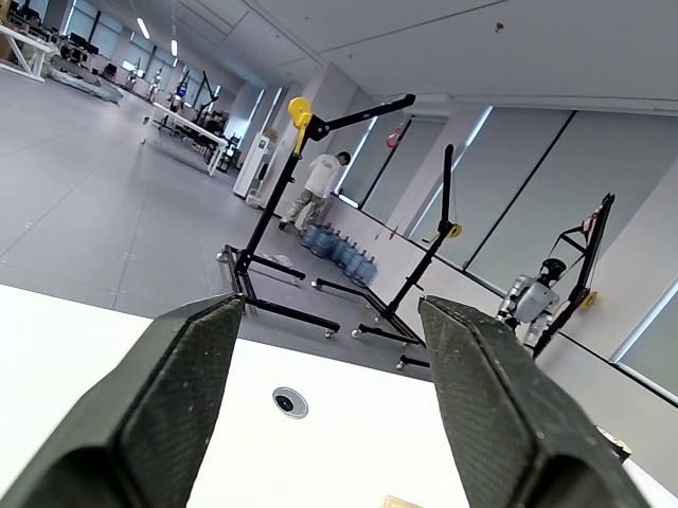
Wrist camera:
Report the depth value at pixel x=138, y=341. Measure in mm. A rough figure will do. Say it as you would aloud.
sixty-five millimetres

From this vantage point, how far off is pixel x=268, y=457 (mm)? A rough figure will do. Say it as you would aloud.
three hundred sixty-six millimetres

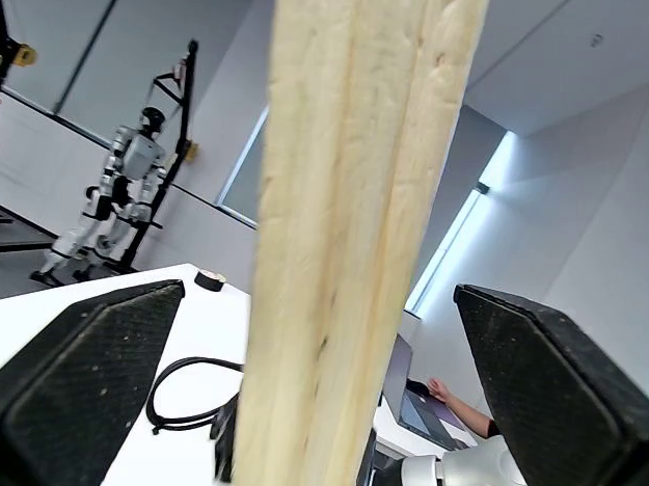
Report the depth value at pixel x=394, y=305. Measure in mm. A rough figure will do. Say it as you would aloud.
ninety-two millimetres

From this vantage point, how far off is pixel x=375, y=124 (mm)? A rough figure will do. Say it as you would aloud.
seventy-seven millimetres

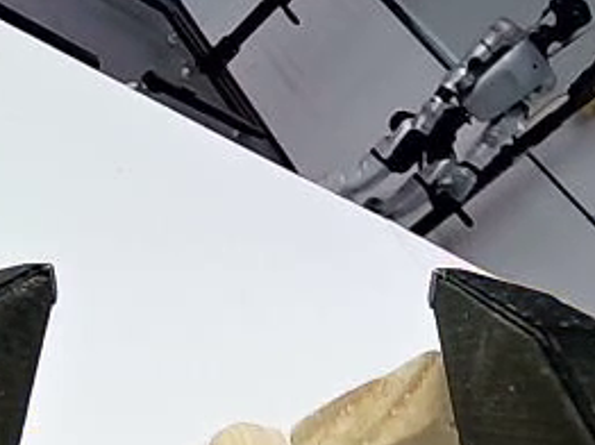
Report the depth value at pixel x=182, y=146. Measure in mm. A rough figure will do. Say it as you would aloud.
five hundred seventy-one millimetres

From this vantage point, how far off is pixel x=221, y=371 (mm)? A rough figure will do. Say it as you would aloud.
three hundred eighty-two millimetres

